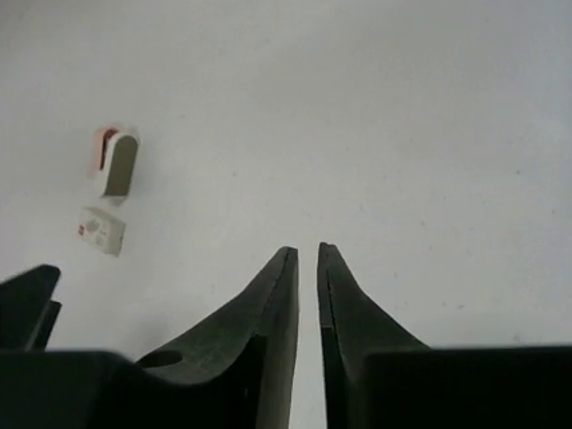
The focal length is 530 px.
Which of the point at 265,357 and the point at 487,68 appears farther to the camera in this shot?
the point at 487,68

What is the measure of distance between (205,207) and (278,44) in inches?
5.70

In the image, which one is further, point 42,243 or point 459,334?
point 42,243

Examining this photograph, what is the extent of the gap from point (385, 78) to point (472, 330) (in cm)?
16.3

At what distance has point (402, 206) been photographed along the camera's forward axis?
32.6 centimetres

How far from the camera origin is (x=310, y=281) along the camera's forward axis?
11.5cm

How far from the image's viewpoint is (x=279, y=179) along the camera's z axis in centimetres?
39.0

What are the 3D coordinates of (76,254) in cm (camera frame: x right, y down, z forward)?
(-21.7, 4.1, 56.9)

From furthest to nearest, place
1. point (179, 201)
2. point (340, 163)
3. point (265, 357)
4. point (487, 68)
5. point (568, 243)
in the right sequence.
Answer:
point (179, 201) → point (340, 163) → point (487, 68) → point (568, 243) → point (265, 357)

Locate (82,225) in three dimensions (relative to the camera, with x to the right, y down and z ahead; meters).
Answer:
(-0.198, 0.010, 0.532)

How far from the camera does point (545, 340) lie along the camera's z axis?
10.78 inches

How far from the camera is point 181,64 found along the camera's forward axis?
459mm

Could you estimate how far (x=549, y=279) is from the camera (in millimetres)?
272

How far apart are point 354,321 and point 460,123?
24.0 centimetres

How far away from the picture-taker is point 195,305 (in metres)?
0.450

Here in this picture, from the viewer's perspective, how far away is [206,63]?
0.438 meters

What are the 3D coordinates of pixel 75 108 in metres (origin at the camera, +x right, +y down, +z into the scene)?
(-0.222, -0.112, 0.570)

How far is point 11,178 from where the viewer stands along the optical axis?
0.665 meters

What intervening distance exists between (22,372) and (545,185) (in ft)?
0.931

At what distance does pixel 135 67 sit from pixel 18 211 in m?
0.269

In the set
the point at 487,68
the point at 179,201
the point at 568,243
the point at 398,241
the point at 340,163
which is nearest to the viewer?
the point at 568,243

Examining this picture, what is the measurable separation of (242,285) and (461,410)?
0.390 m

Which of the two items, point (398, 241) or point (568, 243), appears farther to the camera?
point (398, 241)
